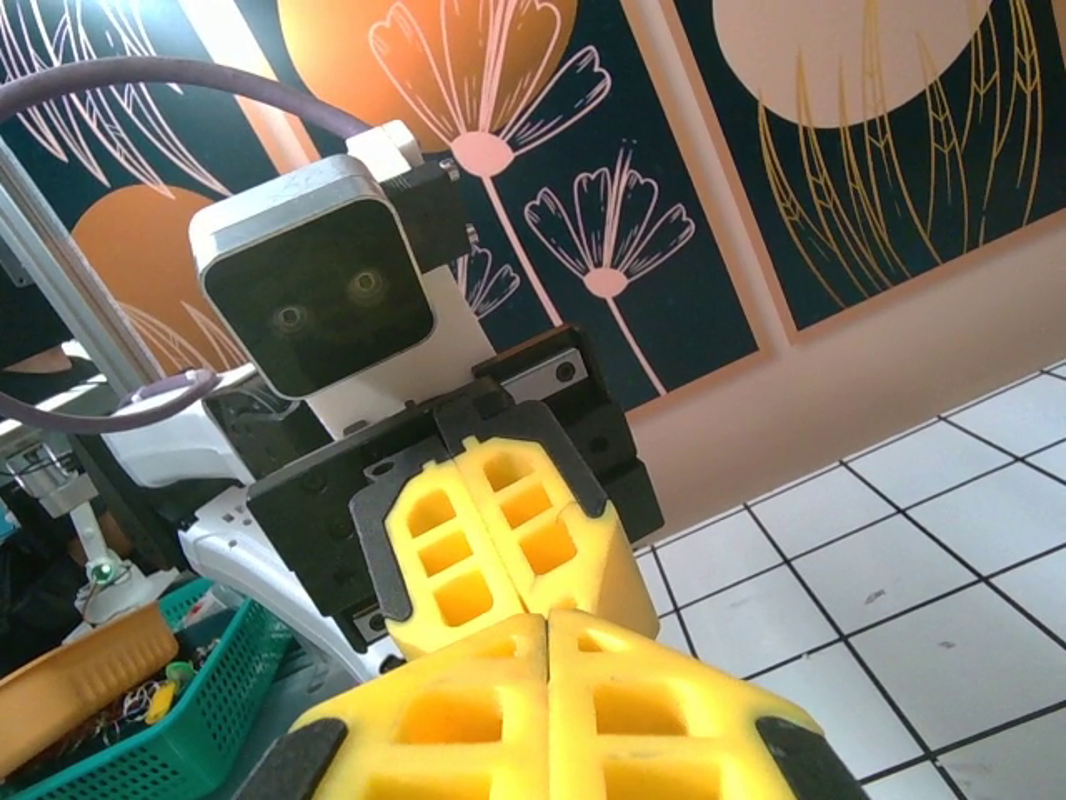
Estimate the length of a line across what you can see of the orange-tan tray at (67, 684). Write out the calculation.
Real size ~ 7.1 cm
Opposite edges: (50, 652), (94, 714)
Apparent size = sqrt((94 - 50)**2 + (714 - 652)**2) = 76 px
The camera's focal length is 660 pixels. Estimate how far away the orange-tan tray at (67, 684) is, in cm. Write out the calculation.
Distance from the camera = focal length * real size / apparent size = 660 * 7.1 / 76 = 61.7 cm
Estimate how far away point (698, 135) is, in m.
0.619
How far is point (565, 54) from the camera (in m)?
0.594
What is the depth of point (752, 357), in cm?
68.3
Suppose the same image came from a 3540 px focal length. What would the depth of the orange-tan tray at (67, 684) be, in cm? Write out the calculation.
Distance from the camera = focal length * real size / apparent size = 3540 * 7.1 / 76 = 330.7 cm
